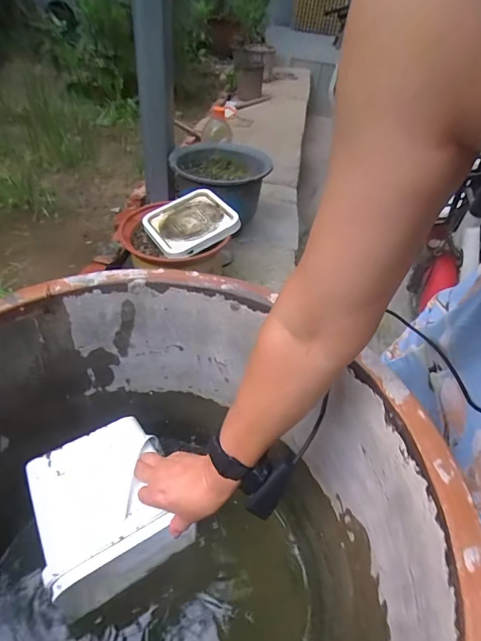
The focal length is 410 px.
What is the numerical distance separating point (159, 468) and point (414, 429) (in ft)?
1.009

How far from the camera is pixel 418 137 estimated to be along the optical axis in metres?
0.216

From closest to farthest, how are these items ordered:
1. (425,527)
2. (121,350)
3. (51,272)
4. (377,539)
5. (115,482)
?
(425,527) < (377,539) < (115,482) < (121,350) < (51,272)

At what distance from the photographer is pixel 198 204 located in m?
1.082

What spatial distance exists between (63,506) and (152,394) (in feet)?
0.772

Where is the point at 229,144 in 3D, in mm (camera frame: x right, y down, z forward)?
(-38, -619, 1438)

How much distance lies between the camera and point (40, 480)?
0.567m

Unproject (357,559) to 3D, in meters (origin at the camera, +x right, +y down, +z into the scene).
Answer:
(0.154, 0.314, 0.536)

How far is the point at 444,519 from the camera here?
1.205ft

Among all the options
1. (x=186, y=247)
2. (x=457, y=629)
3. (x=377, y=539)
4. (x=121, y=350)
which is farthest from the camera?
(x=186, y=247)

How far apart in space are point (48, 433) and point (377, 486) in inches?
20.56

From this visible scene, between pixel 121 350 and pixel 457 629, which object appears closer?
pixel 457 629

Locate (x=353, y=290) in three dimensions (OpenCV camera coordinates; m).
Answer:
(0.080, -0.022, 0.289)

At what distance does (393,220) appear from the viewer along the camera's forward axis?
0.248m

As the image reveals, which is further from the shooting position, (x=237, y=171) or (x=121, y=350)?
(x=237, y=171)

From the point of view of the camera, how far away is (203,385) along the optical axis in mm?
729

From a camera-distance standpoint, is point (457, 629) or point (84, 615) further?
point (84, 615)

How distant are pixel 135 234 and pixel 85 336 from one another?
1.582 feet

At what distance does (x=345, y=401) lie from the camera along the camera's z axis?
1.749ft

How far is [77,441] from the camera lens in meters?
0.615

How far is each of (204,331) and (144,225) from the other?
52.9 centimetres

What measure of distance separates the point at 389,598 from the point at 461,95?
489 mm

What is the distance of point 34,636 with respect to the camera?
0.565 m
